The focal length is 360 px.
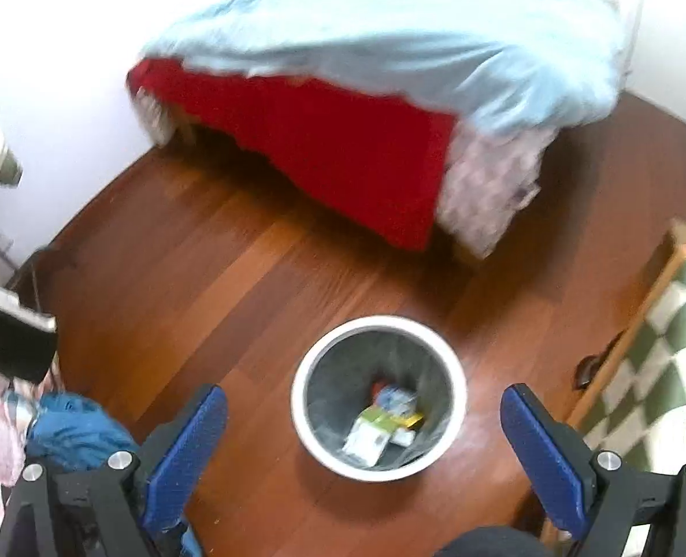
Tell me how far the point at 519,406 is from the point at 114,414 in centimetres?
102.1

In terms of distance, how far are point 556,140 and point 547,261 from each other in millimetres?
707

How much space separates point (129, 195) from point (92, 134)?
336 millimetres

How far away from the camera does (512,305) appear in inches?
32.70

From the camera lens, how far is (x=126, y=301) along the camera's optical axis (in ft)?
3.260

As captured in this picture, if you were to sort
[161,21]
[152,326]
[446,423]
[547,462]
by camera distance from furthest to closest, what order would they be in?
[161,21]
[152,326]
[446,423]
[547,462]

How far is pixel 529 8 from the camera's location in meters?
0.886

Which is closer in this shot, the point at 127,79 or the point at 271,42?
the point at 271,42

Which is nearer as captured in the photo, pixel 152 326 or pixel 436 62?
pixel 436 62

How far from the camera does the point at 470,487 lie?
23.68 inches

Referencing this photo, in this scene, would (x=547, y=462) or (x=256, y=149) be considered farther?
(x=256, y=149)

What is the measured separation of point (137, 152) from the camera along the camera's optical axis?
1.386m

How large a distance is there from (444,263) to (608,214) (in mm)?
674

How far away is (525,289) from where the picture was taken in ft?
2.791

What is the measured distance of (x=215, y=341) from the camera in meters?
0.876

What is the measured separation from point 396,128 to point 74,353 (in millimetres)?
1155

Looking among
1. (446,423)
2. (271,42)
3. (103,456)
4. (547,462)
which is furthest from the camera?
(271,42)

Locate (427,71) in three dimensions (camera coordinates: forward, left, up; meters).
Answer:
(0.501, -0.134, 0.341)

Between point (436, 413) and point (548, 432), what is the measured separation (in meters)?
0.518

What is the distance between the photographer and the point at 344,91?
2.199 ft

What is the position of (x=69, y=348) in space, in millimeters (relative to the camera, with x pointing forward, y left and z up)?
(916, 928, -228)

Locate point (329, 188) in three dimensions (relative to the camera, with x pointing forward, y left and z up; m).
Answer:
(0.920, 0.038, 0.238)

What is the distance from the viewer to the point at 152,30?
108.4 cm
